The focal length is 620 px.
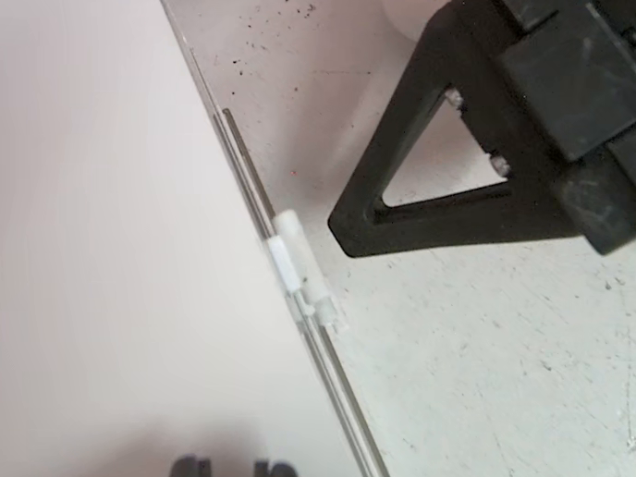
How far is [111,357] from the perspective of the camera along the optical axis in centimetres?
11.5

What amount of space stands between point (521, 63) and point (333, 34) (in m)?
0.153

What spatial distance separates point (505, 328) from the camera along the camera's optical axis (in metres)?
0.253

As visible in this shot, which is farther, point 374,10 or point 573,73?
point 374,10

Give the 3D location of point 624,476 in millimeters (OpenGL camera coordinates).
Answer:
(106, -76, -242)

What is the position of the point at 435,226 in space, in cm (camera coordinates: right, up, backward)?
(3.5, 0.5, -19.4)

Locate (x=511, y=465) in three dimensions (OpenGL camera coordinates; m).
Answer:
(0.068, -0.074, -0.244)

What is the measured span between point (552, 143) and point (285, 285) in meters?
0.075

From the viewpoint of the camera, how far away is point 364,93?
0.274 metres

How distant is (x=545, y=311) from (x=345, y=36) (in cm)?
13.8

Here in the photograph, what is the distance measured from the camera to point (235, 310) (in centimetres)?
11.5

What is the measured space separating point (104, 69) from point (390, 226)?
10.6 cm

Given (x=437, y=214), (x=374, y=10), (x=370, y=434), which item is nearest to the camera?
(x=437, y=214)

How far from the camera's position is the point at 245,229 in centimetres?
11.8

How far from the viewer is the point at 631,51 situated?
0.464 feet

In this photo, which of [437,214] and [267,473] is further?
[437,214]

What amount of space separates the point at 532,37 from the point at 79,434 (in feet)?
0.401

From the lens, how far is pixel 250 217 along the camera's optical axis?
0.393 ft

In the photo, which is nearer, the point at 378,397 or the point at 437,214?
the point at 437,214

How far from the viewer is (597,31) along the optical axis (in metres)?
0.138

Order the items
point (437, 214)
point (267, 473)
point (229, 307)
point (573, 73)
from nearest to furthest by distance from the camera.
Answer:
point (267, 473) → point (229, 307) → point (573, 73) → point (437, 214)

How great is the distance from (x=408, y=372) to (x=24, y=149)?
17.2 centimetres

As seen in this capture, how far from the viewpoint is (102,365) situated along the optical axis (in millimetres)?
114
